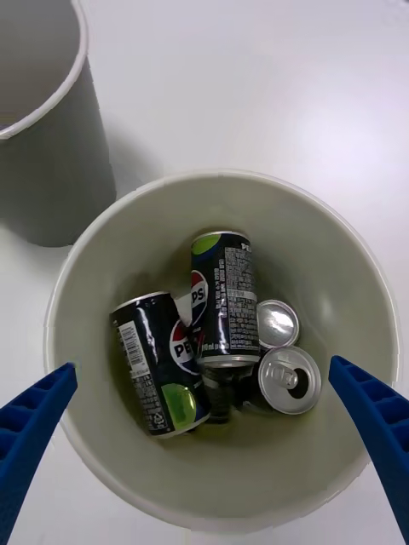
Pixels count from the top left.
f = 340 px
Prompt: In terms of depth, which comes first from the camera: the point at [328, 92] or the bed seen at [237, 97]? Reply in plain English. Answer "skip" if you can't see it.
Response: skip

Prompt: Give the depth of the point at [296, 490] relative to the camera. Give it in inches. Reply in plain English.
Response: The depth is 7.0 in.

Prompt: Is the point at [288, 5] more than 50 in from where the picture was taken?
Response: No.

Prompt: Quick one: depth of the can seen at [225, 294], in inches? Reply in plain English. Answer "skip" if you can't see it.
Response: Approximately 9.9 in.

